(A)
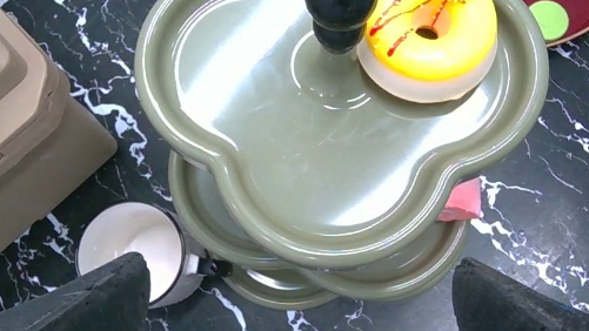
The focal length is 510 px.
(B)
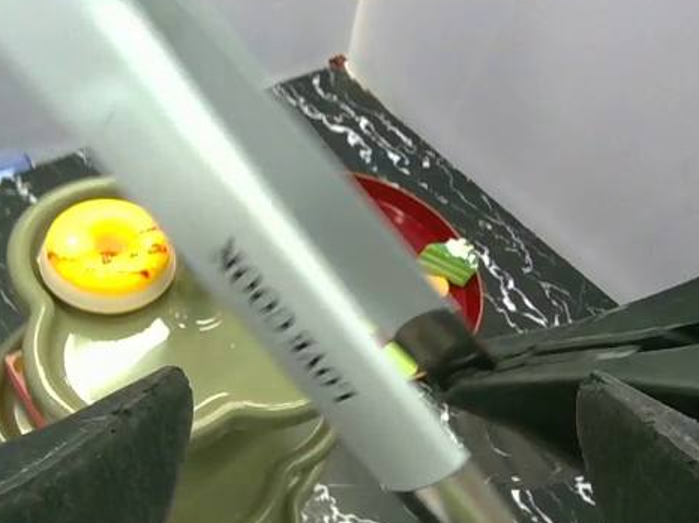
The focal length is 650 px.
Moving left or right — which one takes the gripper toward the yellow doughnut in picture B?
left
